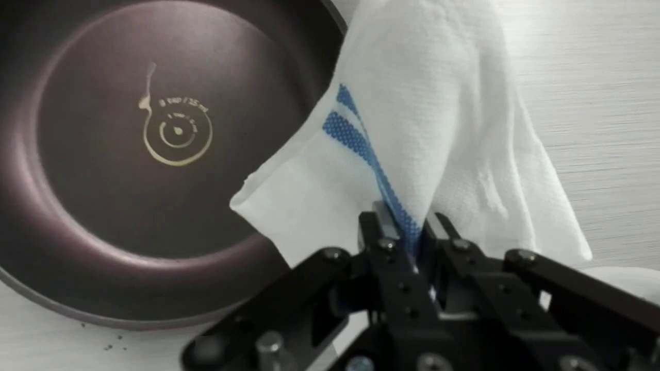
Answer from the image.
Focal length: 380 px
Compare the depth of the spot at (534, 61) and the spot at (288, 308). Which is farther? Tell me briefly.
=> the spot at (534, 61)
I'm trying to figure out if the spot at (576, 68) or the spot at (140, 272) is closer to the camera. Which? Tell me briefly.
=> The spot at (140, 272) is in front.
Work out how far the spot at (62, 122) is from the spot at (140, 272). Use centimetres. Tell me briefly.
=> Somewhere around 14.3 cm.
